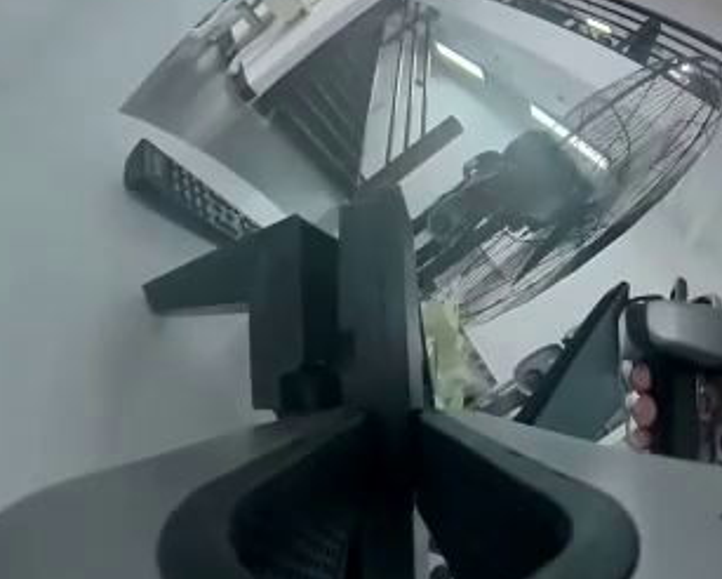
**Question:** How much distance separates the camera from the handset at x=353, y=285? A rough figure will do.
**Answer:** 0.1 m

**Question:** How much distance separates the camera from the point at x=325, y=114?
a) 1.4 m b) 0.7 m c) 3.0 m
**Answer:** c)

**Question:** In this picture, how far from the camera is the point at x=361, y=328?
a) 0.1 m b) 0.5 m c) 0.2 m
**Answer:** a)

**Question:** Is it the case that the point at x=495, y=76 is closer to the camera than the point at x=172, y=88?
a) Yes b) No
**Answer:** b)

**Question:** Checking: how far is the point at x=212, y=60 from my camera right now?
a) 2.3 m b) 1.2 m
**Answer:** a)

